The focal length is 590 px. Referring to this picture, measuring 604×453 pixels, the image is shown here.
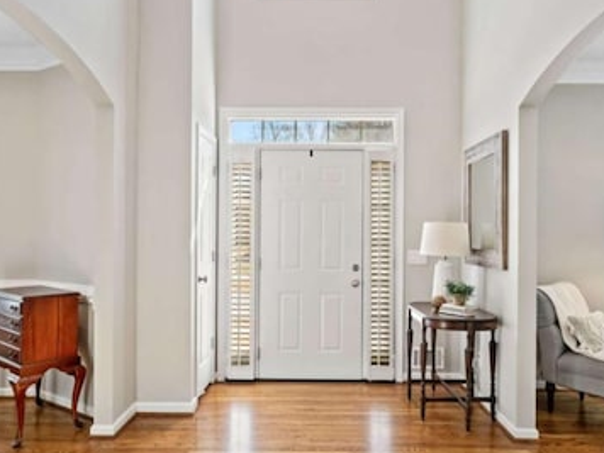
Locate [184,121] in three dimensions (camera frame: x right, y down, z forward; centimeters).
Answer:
(-87, -78, 442)

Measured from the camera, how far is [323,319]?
17.7 ft

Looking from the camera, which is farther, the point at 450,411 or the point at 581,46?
the point at 450,411

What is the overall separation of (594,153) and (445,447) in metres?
2.97

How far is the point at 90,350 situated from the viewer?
14.1 ft

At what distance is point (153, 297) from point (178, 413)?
87 centimetres

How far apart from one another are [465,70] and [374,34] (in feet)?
2.94

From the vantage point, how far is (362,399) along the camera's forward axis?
15.6 feet

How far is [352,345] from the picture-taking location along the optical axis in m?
5.39

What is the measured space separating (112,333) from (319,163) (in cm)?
240

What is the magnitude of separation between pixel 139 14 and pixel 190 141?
3.30 ft

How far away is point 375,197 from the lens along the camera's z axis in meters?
5.40

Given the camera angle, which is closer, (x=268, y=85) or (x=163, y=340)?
(x=163, y=340)

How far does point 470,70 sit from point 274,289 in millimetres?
2585

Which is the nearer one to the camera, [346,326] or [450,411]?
[450,411]

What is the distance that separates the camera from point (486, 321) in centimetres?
405

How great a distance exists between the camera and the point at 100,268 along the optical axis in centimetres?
397

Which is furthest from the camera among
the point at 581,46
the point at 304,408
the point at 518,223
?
the point at 304,408

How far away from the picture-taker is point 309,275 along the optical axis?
5396mm

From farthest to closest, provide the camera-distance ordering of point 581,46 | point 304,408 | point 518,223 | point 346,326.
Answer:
1. point 346,326
2. point 304,408
3. point 518,223
4. point 581,46

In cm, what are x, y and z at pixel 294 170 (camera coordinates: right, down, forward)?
(-7, -51, 542)

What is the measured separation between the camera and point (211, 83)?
5.18 meters

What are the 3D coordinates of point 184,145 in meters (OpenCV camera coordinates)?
(-0.87, -0.60, 4.40)
